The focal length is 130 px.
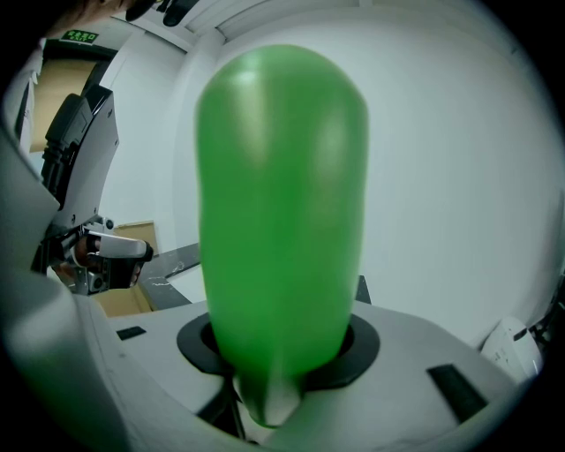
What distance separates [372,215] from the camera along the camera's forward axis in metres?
0.449

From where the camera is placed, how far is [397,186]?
1.292 feet

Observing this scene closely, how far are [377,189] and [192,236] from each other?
41.45 inches

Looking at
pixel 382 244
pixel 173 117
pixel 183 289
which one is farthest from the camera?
pixel 173 117

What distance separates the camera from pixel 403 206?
1.293ft

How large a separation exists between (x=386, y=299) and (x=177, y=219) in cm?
118.6

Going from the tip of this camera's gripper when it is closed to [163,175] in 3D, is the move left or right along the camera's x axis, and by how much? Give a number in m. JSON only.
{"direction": "left", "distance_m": 0.742}

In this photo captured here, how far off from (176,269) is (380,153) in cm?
94.9

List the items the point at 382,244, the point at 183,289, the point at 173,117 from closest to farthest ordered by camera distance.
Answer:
the point at 183,289, the point at 382,244, the point at 173,117

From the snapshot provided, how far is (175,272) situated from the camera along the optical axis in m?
0.448

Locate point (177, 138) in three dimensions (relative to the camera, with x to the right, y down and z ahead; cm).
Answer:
(-62.1, -52.3, 60.7)

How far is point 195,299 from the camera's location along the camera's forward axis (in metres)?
0.343

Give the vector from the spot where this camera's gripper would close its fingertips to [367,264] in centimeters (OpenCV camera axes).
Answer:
(36.6, 11.3, 36.8)

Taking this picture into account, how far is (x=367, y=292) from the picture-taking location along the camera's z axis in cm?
37.4

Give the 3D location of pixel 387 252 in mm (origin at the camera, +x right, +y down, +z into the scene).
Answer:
(428, 115, 436)

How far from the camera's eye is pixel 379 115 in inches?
14.54

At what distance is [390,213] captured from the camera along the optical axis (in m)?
0.418

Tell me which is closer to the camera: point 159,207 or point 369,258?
point 369,258

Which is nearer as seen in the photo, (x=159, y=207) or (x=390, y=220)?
(x=390, y=220)

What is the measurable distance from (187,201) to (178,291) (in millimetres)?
605

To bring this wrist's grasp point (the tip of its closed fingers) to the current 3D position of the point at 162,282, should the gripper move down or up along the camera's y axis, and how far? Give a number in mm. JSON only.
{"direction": "down", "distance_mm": 160}

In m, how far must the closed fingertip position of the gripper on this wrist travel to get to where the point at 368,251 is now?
0.515

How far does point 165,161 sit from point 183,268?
0.693 metres

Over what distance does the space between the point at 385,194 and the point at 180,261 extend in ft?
3.048

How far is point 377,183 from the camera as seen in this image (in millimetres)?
425

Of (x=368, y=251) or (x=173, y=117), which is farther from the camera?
(x=173, y=117)

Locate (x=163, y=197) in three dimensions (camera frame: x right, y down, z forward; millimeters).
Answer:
(-752, -173, 692)
